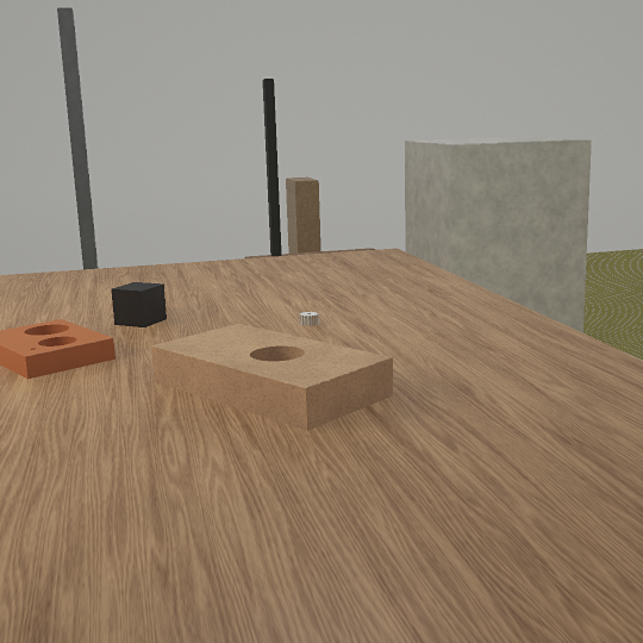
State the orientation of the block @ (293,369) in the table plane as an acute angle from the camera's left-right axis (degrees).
44

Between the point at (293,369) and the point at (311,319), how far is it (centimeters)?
30.7

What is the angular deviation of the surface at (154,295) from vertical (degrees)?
0

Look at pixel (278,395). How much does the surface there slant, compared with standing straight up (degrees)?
0

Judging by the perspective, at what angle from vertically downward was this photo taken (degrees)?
76

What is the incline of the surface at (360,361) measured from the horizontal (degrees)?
1

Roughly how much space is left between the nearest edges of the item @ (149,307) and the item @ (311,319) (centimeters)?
18.1

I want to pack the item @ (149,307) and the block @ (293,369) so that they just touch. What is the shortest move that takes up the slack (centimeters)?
19.7

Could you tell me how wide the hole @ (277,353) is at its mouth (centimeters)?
5.2

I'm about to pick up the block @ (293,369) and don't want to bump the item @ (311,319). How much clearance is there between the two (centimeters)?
14.5

